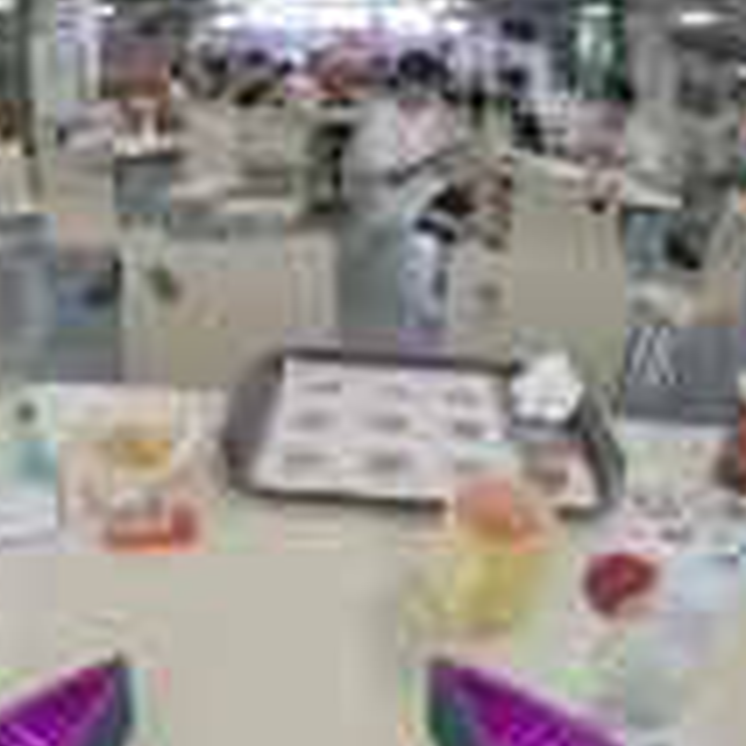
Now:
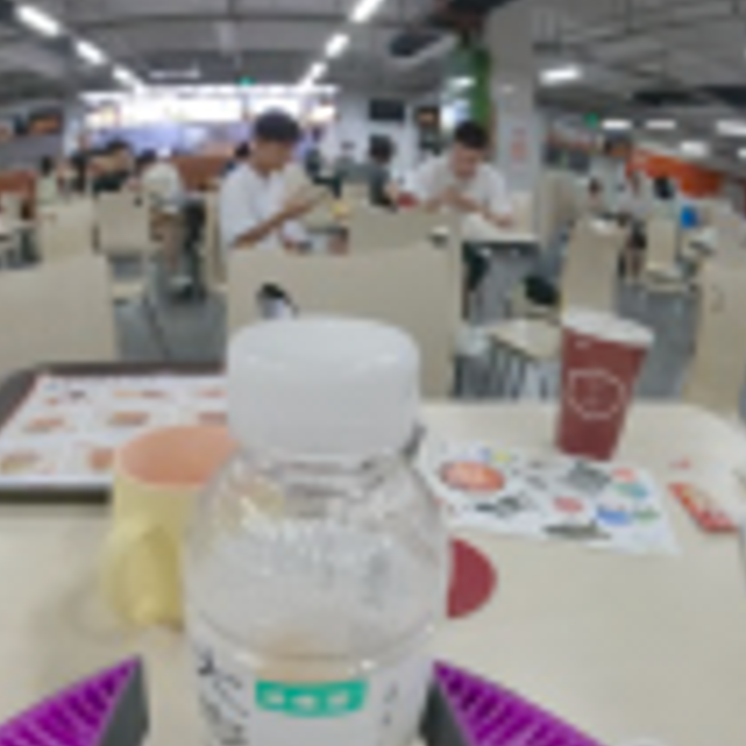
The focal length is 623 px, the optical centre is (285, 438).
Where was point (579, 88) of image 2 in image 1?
[712, 33]
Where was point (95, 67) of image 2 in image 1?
out of view
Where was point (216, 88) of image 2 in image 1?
out of view
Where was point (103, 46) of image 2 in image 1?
out of view
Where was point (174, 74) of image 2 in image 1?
out of view
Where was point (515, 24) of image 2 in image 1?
out of view
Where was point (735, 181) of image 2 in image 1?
out of view
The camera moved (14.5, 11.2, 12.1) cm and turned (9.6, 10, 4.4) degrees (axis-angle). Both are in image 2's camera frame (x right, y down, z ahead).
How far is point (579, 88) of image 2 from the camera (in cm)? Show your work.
Match in image 1: (712, 33)
Lens distortion: too large to triangulate
Estimated depth ≈ 608.9 cm
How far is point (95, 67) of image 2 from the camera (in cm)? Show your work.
Match in image 1: out of view, so can't triangulate
Estimated depth ≈ 679.6 cm
